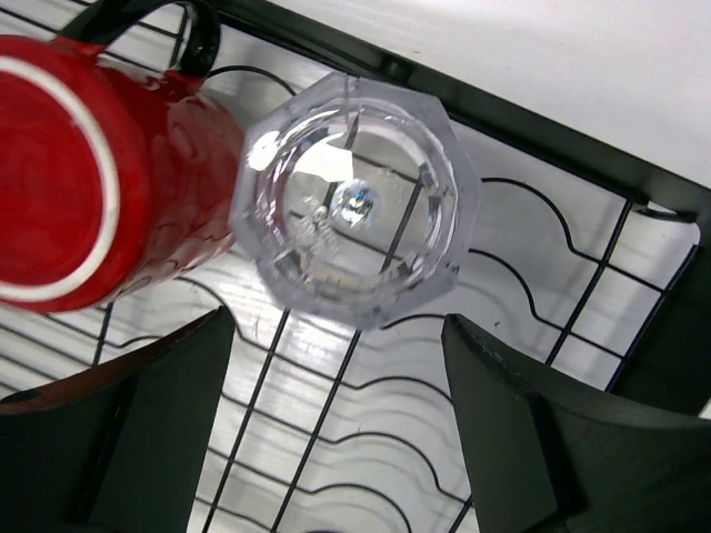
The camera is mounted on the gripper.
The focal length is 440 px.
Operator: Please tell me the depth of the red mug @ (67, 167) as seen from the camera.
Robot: about 12.3 centimetres
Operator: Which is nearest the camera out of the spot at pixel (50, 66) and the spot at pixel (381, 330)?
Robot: the spot at pixel (50, 66)
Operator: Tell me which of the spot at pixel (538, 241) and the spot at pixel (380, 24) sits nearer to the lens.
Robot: the spot at pixel (380, 24)
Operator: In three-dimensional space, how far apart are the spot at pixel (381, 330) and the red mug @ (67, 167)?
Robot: about 14.7 centimetres
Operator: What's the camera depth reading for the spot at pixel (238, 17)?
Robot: about 18.8 centimetres
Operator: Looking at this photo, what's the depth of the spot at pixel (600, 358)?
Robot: about 20.5 centimetres
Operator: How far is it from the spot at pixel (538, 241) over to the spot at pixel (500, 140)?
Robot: about 4.9 centimetres
